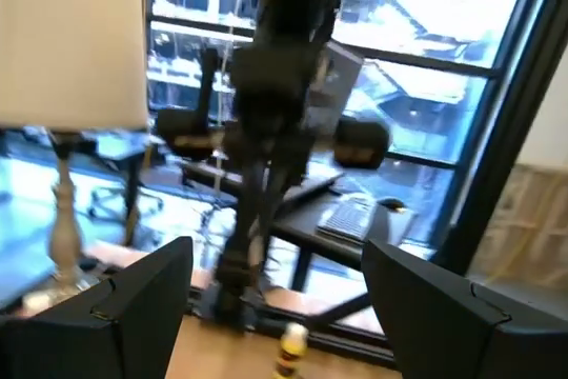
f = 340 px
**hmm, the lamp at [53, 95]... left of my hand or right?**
Left.

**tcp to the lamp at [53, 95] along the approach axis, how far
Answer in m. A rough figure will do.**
0.34m.

